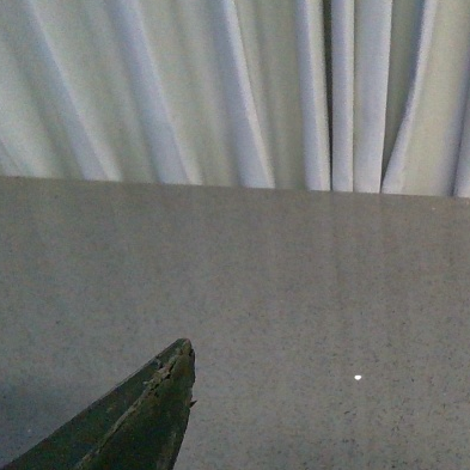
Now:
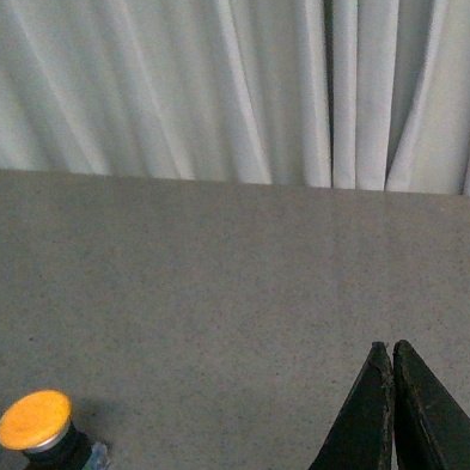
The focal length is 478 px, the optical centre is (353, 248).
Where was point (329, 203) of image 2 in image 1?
[328, 204]
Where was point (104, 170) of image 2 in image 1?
[118, 177]
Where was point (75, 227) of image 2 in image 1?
[92, 226]
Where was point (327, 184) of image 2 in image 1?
[326, 188]
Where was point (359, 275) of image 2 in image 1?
[357, 265]
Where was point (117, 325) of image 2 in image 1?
[135, 309]
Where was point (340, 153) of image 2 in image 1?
[338, 158]
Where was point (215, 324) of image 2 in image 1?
[226, 308]
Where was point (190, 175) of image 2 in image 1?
[199, 180]
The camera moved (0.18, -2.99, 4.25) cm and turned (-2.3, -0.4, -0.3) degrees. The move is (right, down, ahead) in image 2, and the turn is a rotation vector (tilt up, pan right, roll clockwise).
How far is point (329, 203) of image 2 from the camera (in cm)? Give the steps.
Same point in image 1: (328, 204)
Lens distortion: small
With the camera's turn undone = (328, 204) rotated by (2.3, 0.4, 0.3) degrees = (332, 184)
Disparity in y = 184 - 203 = -19 px
Pixels from centre = 184 - 248 = -64 px
Depth = (focal length * move down - pixels from centre * move ahead) / disparity = (478 * (-2.99) - (-64) * 4.25) / (-19) = (-1429.22 - (-272)) / (-19) = -1157.22 / (-19) = 60.9 cm
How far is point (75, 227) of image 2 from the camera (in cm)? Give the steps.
Same point in image 1: (92, 226)
Lens distortion: small
With the camera's turn undone = (92, 226) rotated by (2.3, 0.4, 0.3) degrees = (96, 205)
Disparity in y = 205 - 227 = -22 px
Pixels from centre = 205 - 248 = -43 px
Depth = (focal length * move down - pixels from centre * move ahead) / disparity = (478 * (-2.99) - (-43) * 4.25) / (-22) = (-1429.22 - (-182.75)) / (-22) = -1246.47 / (-22) = 56.7 cm
